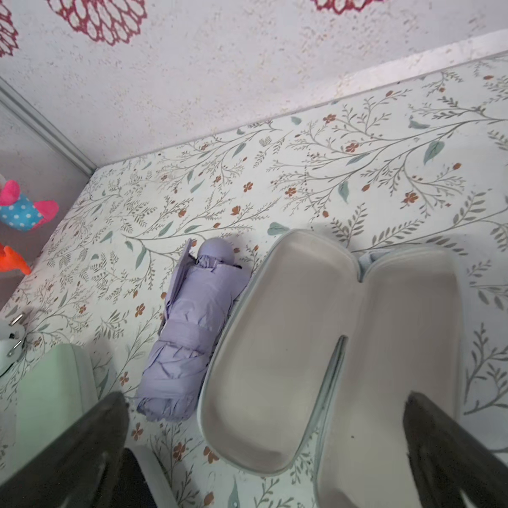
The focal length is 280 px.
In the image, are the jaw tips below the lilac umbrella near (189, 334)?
yes
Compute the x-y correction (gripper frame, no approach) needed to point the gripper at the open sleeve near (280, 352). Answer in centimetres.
right: 1.1 and down: 9.2
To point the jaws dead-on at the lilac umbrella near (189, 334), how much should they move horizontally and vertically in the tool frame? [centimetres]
left: 7.3 and down: 9.5
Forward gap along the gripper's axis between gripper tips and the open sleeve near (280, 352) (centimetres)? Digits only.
11.6
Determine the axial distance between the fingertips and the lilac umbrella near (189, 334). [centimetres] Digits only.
13.9
